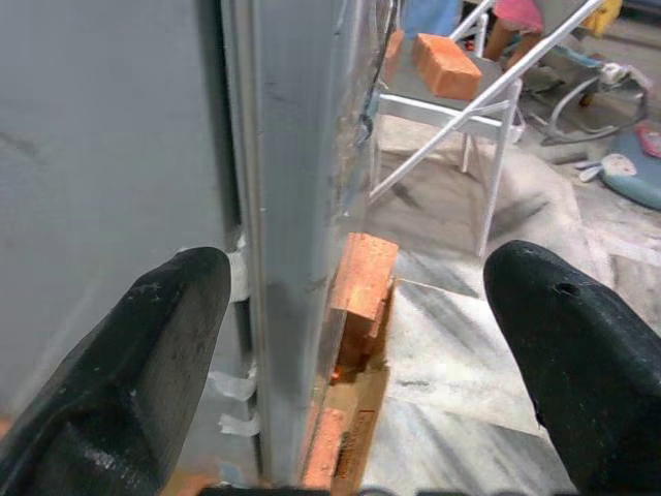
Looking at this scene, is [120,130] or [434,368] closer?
[120,130]

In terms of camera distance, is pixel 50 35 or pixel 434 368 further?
pixel 434 368

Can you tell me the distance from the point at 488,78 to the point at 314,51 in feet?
3.54

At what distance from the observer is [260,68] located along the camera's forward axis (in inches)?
4.93

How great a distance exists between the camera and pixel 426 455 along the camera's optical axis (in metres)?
0.81

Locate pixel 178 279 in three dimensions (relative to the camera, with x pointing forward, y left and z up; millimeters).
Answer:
(77, 28, -6)

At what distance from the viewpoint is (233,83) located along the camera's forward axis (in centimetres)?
13.1

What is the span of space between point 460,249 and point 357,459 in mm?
679

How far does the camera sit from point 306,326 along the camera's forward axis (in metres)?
0.23

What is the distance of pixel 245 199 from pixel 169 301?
0.331ft

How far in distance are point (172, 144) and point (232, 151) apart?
21 millimetres

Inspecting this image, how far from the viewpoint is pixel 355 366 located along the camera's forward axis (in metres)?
0.88

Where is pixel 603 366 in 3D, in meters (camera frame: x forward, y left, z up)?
(0.063, -0.041, -0.018)

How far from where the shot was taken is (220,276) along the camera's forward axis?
99 millimetres

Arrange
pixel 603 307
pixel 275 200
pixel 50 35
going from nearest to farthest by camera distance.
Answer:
pixel 603 307, pixel 50 35, pixel 275 200

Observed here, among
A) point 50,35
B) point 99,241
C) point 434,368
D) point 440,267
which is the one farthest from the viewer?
point 440,267

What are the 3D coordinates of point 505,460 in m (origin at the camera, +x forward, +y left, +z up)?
(0.821, -0.339, -0.418)

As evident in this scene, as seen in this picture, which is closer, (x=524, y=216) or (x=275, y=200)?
(x=275, y=200)

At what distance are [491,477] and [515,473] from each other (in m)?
0.05

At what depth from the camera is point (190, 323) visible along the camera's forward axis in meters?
0.08

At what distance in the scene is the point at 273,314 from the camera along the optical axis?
8.88 inches

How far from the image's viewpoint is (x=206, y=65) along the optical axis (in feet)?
0.41

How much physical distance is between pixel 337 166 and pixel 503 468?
863 mm
